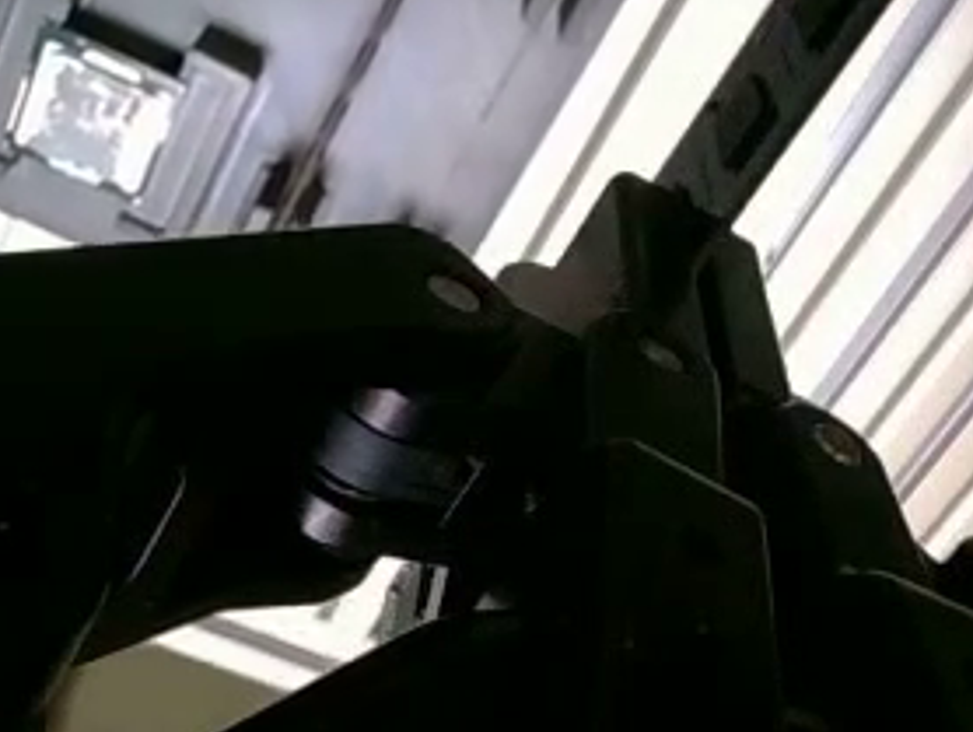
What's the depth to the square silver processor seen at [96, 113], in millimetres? 347 millimetres.
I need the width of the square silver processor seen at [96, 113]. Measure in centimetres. 3.7 centimetres.
